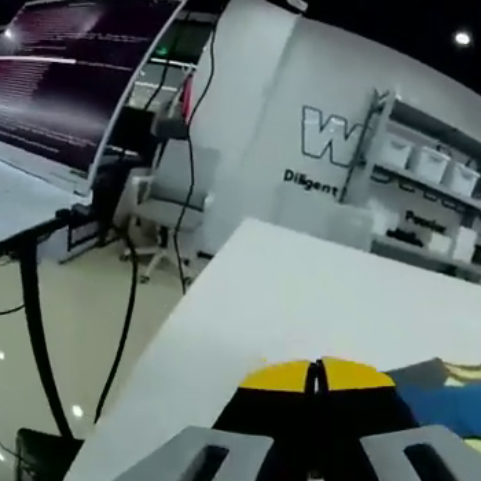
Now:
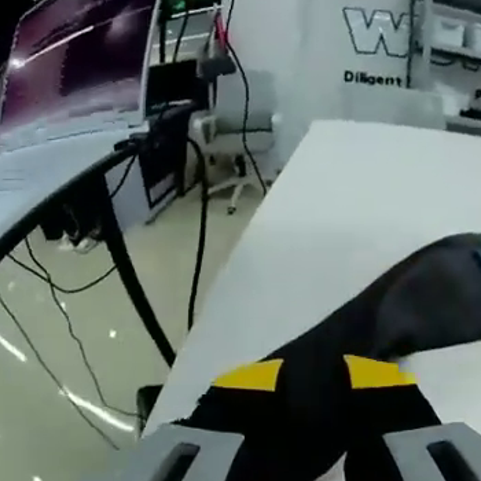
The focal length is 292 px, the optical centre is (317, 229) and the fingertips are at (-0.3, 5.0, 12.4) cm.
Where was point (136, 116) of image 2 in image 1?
[84, 184]
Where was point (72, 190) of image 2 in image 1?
[8, 241]
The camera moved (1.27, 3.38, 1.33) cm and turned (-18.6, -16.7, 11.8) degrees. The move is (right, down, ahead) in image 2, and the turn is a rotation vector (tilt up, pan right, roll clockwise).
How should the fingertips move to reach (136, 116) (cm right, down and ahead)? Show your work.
Same point in image 1: (84, 184)
Lens distortion: too large to triangulate
Depth ~ 22.6 cm
Right of the camera ~ -17.3 cm
Down from the camera ~ -10.9 cm
From the fingertips = (right, down, depth) - fingertips = (-17.3, -10.9, 22.6) - (-0.3, 5.0, 12.4) = (-17.0, -15.9, 10.2) cm
Between the fingers? no
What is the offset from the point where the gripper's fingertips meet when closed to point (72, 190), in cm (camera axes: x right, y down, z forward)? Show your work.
Same point in image 1: (8, 241)
Lens distortion: too large to triangulate
Depth ~ 15.2 cm
Right of the camera ~ -17.5 cm
Down from the camera ~ -2.8 cm
From the fingertips = (right, down, depth) - fingertips = (-17.5, -2.8, 15.2) - (-0.3, 5.0, 12.4) = (-17.2, -7.8, 2.8) cm
Between the fingers? no
